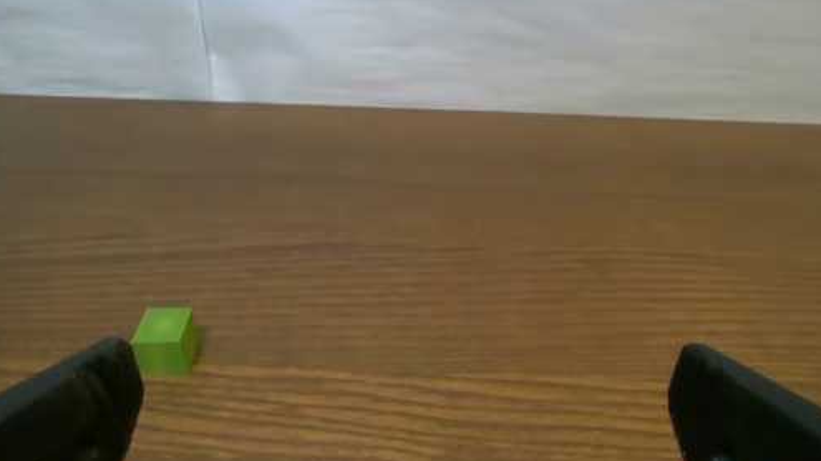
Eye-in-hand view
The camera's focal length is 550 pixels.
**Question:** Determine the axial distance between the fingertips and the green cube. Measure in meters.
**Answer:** 0.150 m.

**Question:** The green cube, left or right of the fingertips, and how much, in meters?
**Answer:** Left: 0.132 m.

